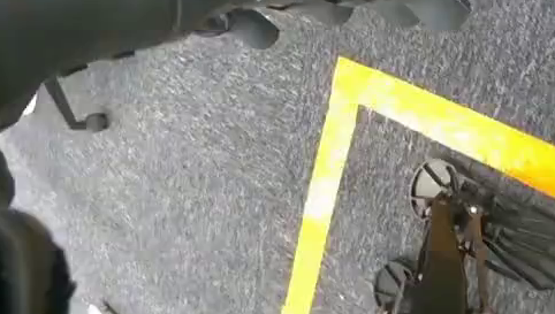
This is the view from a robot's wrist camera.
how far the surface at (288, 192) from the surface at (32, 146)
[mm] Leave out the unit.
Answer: 725
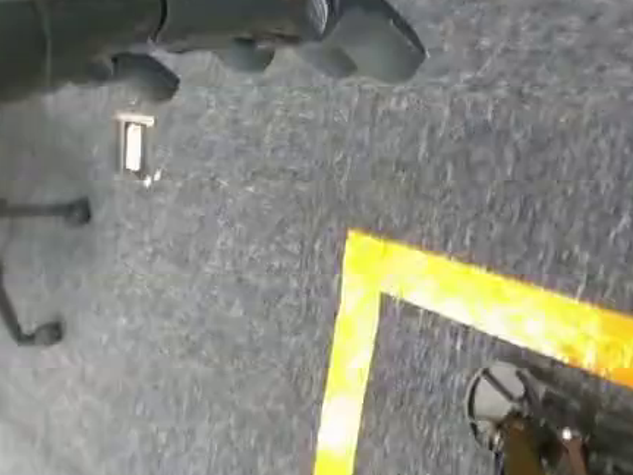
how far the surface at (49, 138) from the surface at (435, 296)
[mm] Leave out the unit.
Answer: 657
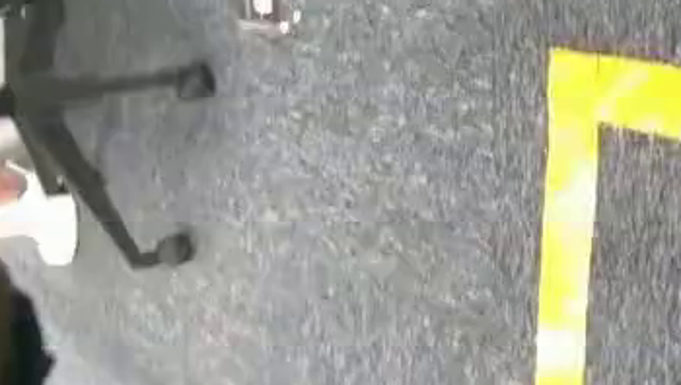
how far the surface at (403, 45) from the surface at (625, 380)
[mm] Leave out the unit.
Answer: 351
